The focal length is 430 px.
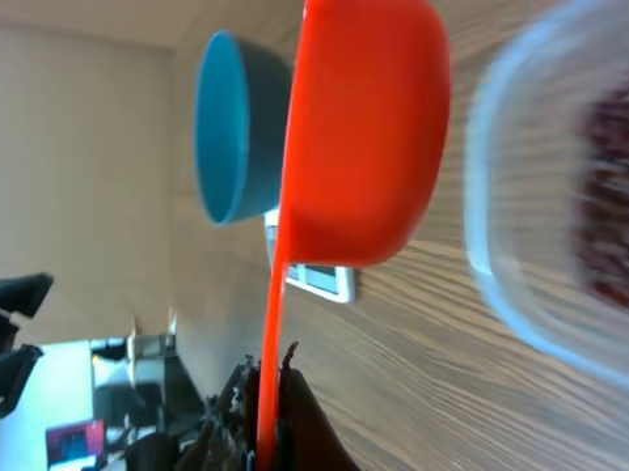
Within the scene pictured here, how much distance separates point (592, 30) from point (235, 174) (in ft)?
1.06

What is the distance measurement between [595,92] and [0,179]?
42.08 inches

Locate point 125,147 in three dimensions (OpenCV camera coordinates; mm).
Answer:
(-470, -220, 1016)

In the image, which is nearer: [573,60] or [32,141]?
[573,60]

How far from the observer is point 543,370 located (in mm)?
227

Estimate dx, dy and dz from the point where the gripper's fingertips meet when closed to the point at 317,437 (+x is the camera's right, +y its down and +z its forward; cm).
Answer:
(0.9, -0.4, -3.1)

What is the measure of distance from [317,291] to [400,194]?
1.082 ft

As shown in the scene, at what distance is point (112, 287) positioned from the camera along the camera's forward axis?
1061mm

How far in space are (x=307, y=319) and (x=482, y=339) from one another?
9.00 inches

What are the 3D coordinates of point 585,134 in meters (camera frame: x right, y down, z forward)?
(0.124, -0.047, 0.205)

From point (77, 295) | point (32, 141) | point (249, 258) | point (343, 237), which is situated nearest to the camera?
point (343, 237)

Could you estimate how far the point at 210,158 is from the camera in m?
0.45

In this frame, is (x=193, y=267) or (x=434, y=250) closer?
(x=434, y=250)

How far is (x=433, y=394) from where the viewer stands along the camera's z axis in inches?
11.65

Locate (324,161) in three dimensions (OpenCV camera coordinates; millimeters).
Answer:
(2, -13, 78)

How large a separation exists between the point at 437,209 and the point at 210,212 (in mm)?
218

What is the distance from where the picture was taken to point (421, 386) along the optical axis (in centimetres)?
30.6

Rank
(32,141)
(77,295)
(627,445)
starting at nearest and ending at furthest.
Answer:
(627,445) → (32,141) → (77,295)

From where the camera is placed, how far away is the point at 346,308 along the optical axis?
389 mm

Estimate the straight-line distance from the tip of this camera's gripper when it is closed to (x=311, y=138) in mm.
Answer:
55

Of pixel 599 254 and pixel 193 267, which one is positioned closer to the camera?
pixel 599 254

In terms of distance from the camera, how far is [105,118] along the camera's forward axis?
3.202 feet

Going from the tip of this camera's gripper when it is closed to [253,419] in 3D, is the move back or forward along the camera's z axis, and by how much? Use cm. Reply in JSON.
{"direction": "back", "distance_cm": 2.6}

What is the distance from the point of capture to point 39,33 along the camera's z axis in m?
0.87

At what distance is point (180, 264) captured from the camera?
1.07 m

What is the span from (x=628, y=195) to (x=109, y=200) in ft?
3.45

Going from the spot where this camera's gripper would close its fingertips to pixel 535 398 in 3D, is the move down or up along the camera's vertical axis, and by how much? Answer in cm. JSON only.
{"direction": "down", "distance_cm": 5.1}
